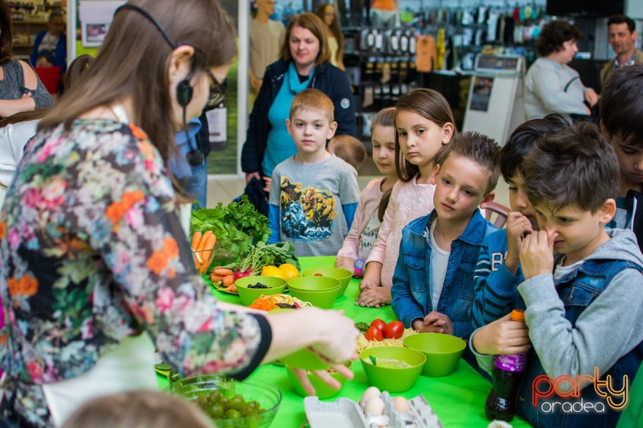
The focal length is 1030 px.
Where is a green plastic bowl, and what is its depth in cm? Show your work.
Pixel: (316, 384)
Endpoints: (290, 382), (343, 385)
Apparent size = √((343 - 290)² + (385 - 382)²) = 53 px
Physical size ≈ 10.7 cm
Distance from the camera = focal length × physical size / apparent size = 1030 × 10.7 / 53 = 207.9 cm
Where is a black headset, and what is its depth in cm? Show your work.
Pixel: (181, 85)
Endpoints: (135, 5), (202, 163)
Apparent size = √((202 - 135)² + (163 - 5)²) = 172 px
Physical size ≈ 28.5 cm
Distance from the camera = focal length × physical size / apparent size = 1030 × 28.5 / 172 = 170.7 cm
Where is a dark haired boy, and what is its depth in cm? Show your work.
Pixel: (447, 240)
Endpoints: (423, 330), (475, 134)
Apparent size = √((475 - 423)² + (330 - 134)²) = 203 px
Physical size ≈ 49.3 cm
Distance from the camera = focal length × physical size / apparent size = 1030 × 49.3 / 203 = 250.1 cm
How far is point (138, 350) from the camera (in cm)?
169.0
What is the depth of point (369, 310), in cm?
264.8
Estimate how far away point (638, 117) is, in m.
2.35
